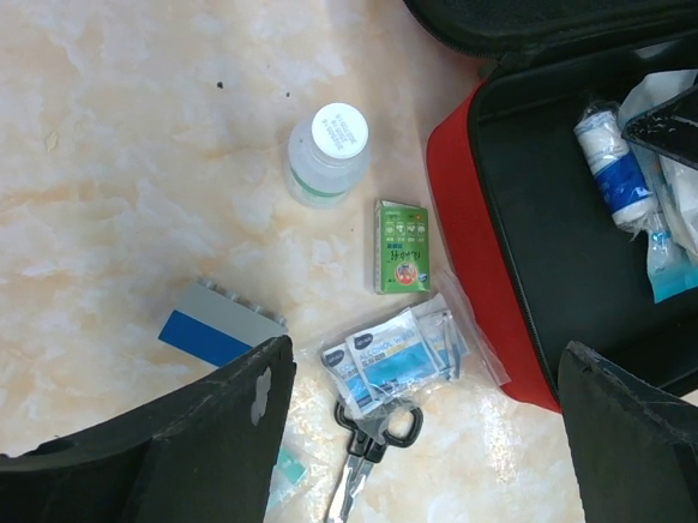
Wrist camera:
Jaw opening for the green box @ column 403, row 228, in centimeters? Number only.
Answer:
3.5
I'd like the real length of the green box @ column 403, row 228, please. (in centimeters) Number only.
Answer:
6.0
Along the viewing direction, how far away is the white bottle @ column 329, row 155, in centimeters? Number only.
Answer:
25.8
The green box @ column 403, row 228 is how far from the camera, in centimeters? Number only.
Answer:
35.1
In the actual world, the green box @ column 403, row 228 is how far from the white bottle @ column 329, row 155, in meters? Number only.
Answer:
0.102
